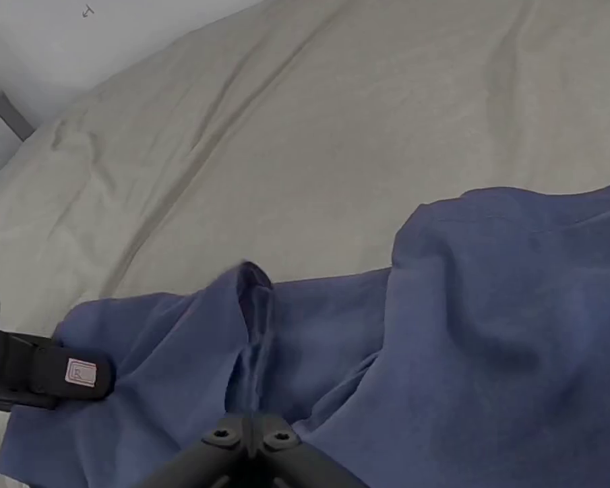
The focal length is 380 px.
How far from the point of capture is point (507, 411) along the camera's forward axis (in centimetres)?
11.6

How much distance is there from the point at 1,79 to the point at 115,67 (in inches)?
24.04

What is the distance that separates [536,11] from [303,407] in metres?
0.438

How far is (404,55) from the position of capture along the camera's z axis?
1.201ft

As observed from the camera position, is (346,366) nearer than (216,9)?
Yes

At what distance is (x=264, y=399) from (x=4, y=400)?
0.194m

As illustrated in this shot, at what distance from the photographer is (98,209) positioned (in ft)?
1.389

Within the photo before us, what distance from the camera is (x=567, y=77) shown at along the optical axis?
249 mm

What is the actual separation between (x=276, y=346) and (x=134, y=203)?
0.908ft

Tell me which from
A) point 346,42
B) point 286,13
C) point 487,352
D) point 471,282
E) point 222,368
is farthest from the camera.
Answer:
point 286,13

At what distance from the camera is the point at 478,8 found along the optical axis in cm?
37.2

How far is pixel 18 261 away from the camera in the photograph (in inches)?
17.73

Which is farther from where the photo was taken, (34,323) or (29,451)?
(34,323)

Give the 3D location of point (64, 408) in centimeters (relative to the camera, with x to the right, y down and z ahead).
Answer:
(-16.5, 11.8, 21.6)

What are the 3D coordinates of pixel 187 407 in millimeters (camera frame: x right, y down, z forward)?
(-59, 84, 178)

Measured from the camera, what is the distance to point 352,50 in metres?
0.419

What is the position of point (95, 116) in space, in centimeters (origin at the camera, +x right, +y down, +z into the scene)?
(-48.3, -30.3, 77.2)

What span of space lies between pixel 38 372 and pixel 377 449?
0.755ft

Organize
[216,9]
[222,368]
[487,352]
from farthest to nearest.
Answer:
1. [216,9]
2. [222,368]
3. [487,352]

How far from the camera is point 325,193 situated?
0.935ft

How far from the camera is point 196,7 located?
1010 mm

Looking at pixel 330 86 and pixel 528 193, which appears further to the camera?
pixel 330 86

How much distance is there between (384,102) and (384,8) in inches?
10.03
